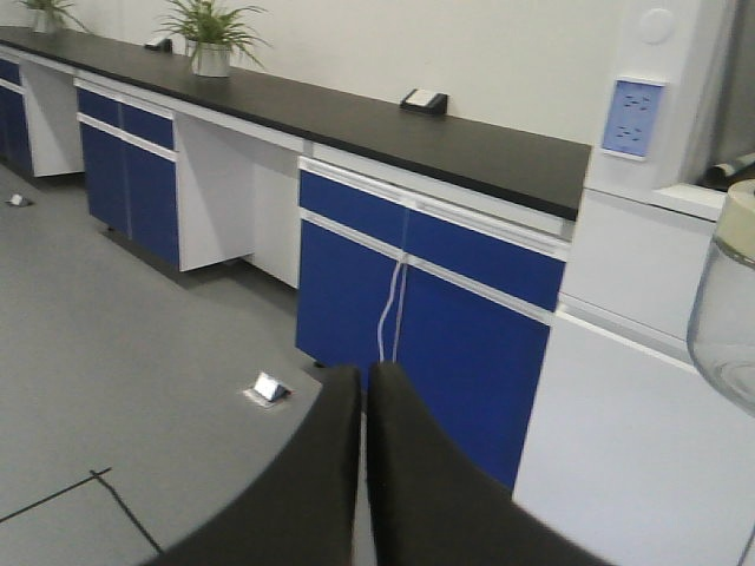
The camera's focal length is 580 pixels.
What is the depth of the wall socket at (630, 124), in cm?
78.3
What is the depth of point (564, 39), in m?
1.769
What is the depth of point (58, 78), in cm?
303.2
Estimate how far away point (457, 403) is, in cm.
140.9
